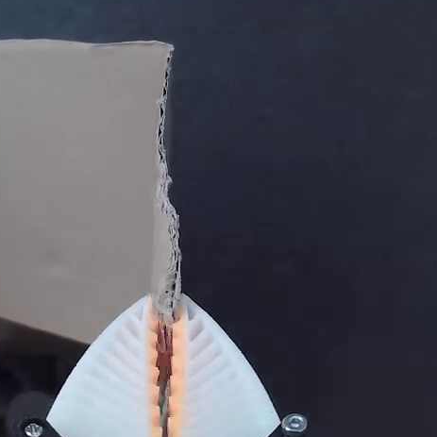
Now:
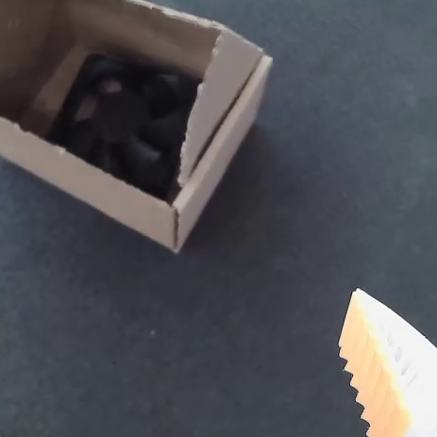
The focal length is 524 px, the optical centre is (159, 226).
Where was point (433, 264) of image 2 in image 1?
out of view
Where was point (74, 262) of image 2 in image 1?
out of view
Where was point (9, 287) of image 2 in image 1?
out of view
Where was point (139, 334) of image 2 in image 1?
out of view
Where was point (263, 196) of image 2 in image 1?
out of view
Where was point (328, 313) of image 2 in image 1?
out of view
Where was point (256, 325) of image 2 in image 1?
out of view
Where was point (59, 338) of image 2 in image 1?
out of view
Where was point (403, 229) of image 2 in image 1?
out of view
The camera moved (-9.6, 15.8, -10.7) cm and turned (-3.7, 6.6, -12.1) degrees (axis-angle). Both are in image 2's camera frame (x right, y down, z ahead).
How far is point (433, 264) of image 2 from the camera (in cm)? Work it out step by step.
Same point in image 1: out of view, so can't triangulate
Estimated depth: about 36.6 cm
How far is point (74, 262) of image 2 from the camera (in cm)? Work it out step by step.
Same point in image 1: out of view, so can't triangulate
Estimated depth: about 38.7 cm
